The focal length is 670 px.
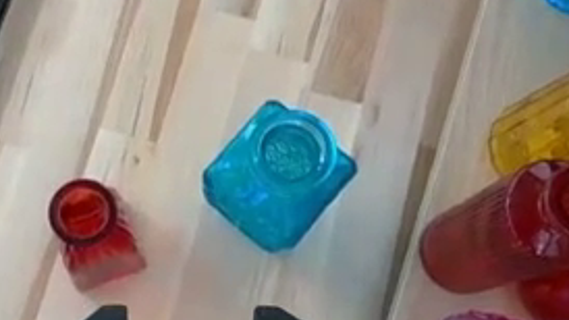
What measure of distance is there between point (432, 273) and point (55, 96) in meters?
0.285

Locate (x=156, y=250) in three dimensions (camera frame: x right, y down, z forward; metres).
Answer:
(-0.088, 0.062, 0.457)

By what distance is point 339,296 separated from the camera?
1.537 feet

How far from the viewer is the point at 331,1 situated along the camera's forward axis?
0.536m

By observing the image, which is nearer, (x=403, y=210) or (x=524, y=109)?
(x=524, y=109)

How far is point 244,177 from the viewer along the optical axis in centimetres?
37.0

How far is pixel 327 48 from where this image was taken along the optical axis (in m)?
0.524

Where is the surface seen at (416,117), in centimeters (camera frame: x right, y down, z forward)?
(9.0, -2.9, 51.7)

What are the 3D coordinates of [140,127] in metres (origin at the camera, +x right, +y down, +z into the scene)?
(-0.105, -0.024, 0.482)

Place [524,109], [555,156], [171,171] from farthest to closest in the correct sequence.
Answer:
1. [171,171]
2. [524,109]
3. [555,156]

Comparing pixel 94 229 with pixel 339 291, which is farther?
pixel 339 291

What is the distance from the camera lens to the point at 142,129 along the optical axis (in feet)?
1.581

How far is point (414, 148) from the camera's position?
0.509 metres

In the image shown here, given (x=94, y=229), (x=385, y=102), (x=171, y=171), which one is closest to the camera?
(x=94, y=229)

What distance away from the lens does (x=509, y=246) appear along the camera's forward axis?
33.8cm

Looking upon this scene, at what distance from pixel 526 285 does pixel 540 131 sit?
0.089 meters

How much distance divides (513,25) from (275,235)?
0.231 meters

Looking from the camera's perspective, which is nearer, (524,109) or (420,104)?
(524,109)

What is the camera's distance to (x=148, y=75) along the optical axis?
49.5 cm

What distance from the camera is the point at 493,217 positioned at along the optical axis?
0.350 meters

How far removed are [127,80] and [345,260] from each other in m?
0.203

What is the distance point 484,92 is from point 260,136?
0.603 ft

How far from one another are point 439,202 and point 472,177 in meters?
0.027
